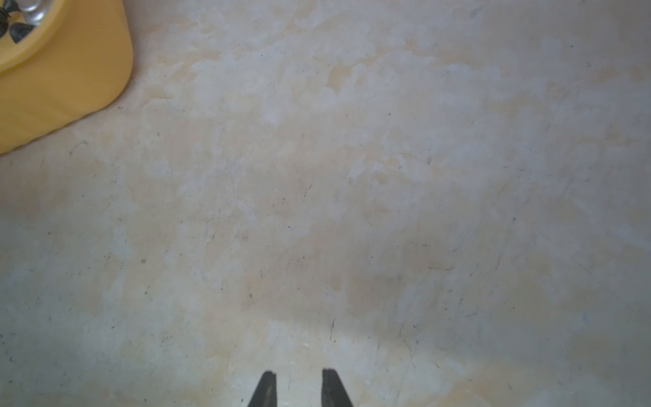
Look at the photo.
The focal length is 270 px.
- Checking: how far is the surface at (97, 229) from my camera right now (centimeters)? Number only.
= 17.6
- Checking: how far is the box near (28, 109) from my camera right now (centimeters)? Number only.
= 15.9
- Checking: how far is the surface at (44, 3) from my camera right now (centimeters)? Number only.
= 19.8
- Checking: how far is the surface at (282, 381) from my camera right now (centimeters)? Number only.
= 15.3
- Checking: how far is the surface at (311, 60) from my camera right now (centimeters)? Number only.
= 19.5
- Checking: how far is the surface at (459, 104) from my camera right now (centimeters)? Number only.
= 18.4
